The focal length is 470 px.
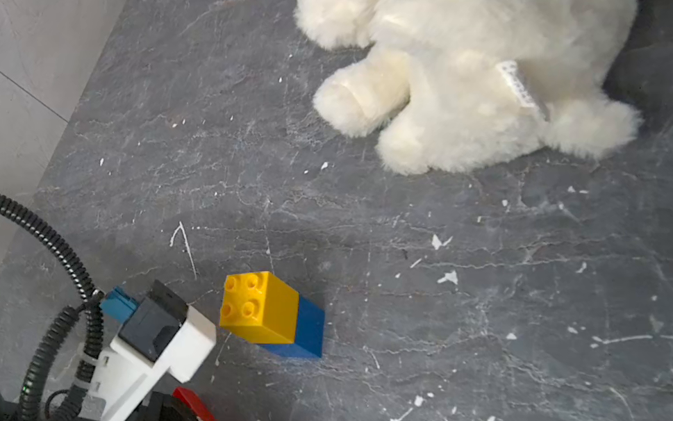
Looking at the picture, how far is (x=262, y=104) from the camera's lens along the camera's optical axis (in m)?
0.457

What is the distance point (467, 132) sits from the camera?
279mm

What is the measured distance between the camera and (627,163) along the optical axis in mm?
301

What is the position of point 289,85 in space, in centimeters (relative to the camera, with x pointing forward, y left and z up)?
(45.0, 4.7, 10.6)

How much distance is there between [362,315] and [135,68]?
0.474m

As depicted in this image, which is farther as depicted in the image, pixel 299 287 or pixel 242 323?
pixel 299 287

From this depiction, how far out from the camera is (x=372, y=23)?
26.9 cm

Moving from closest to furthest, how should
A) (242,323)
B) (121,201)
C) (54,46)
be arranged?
(242,323) → (121,201) → (54,46)

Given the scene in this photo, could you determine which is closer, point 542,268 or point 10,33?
point 542,268

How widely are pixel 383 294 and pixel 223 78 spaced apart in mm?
299

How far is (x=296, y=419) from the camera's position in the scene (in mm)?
307

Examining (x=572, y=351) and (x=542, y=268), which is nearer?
(x=572, y=351)

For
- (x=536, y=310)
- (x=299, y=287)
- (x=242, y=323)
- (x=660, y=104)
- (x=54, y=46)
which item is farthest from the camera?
(x=54, y=46)

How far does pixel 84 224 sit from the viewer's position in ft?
1.704

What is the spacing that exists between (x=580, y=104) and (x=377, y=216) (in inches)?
5.00

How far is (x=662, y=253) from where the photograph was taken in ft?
0.904

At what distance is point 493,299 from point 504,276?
0.54 inches

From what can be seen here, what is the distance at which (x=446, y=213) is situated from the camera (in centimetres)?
33.0

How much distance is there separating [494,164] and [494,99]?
76mm

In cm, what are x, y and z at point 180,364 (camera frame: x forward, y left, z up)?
(20.9, 7.5, -6.9)

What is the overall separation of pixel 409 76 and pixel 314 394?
0.639 ft

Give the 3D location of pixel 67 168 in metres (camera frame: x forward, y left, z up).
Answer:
(0.598, 0.377, 0.059)

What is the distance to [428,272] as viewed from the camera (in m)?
0.317
